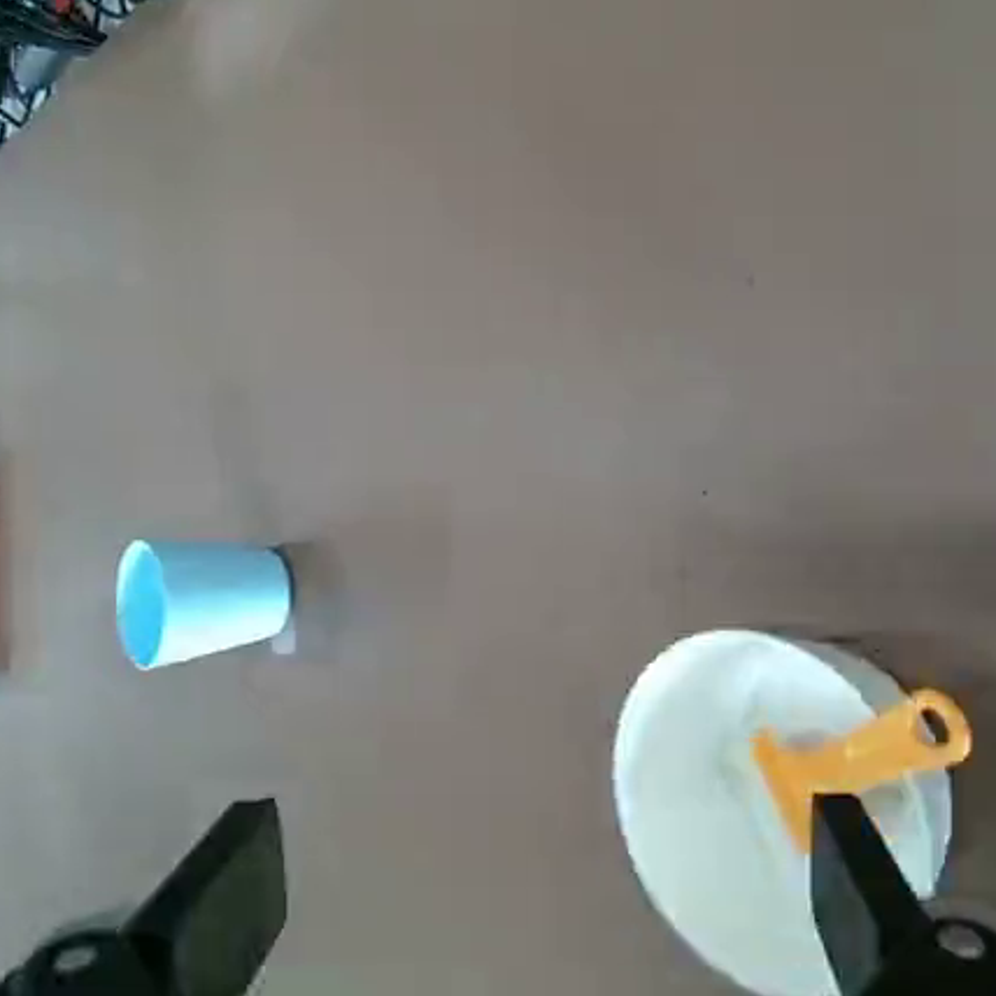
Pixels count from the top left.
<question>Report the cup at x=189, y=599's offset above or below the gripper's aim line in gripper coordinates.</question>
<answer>down: 2.0 in</answer>
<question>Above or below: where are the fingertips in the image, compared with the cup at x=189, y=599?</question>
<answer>below</answer>
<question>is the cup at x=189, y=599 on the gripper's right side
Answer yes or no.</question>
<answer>no</answer>
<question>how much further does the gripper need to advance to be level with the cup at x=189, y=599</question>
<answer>13.8 in</answer>
